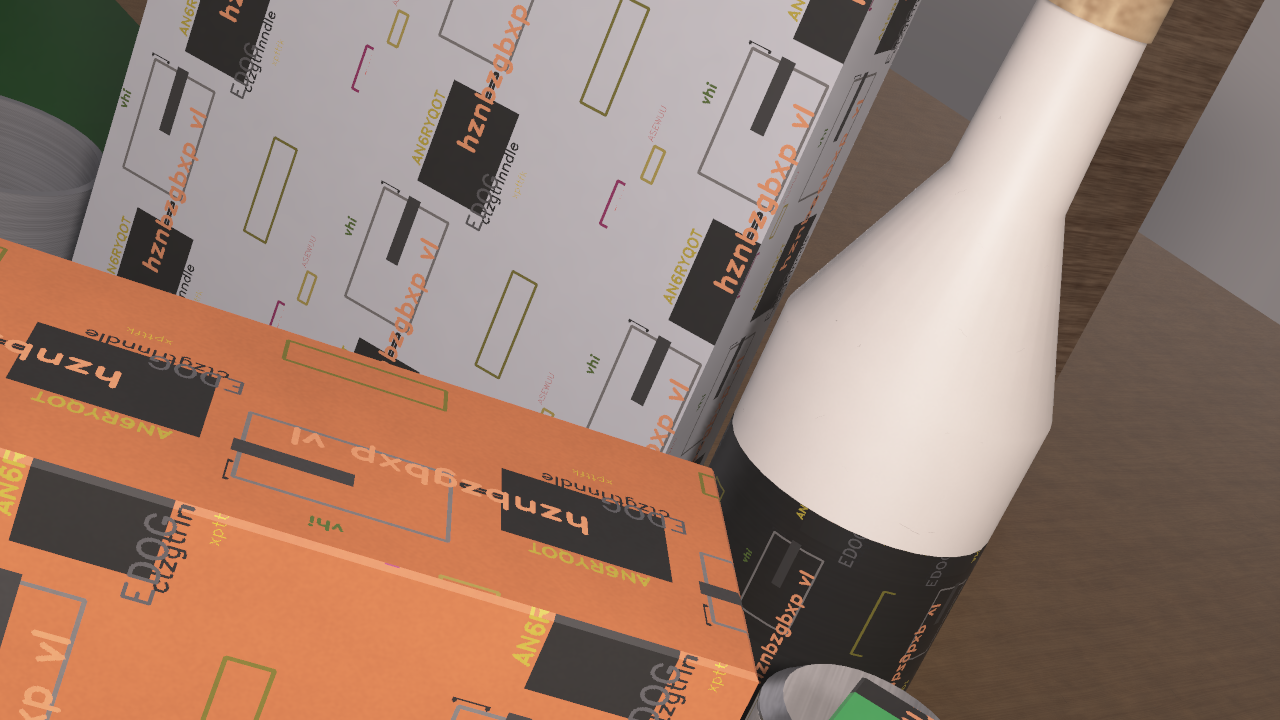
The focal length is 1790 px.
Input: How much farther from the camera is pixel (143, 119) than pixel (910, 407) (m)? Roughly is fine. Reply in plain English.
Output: Looks like 0.10 metres.
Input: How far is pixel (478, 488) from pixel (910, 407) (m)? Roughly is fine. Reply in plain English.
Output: Roughly 0.20 metres.
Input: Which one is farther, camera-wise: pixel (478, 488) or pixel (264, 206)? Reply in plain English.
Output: Pixel (264, 206) is more distant.
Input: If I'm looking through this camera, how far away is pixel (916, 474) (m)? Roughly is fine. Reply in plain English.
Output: I'd estimate 0.44 metres.
